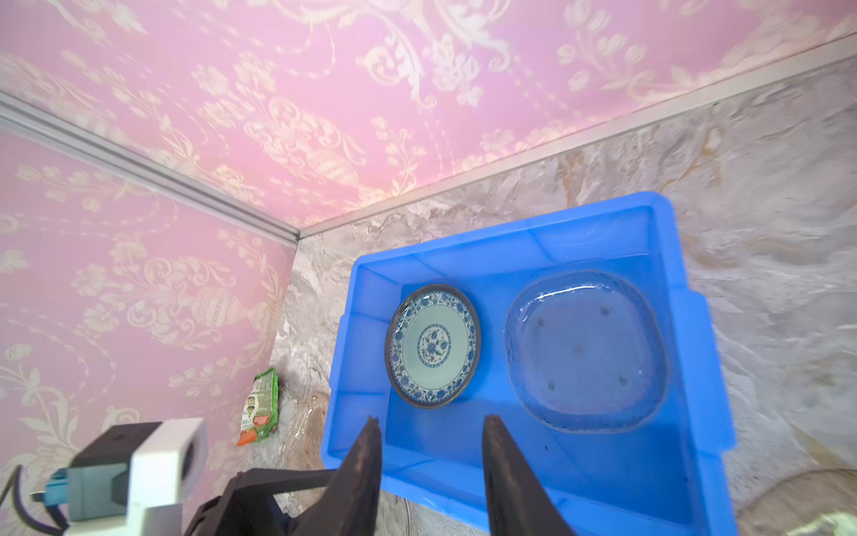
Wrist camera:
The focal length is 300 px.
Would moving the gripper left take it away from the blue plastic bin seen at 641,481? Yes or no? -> yes
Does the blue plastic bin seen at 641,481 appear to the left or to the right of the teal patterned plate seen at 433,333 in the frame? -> right
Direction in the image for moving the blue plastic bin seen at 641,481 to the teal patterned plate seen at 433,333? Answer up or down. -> up
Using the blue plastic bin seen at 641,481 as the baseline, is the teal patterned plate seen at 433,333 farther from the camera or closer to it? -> farther
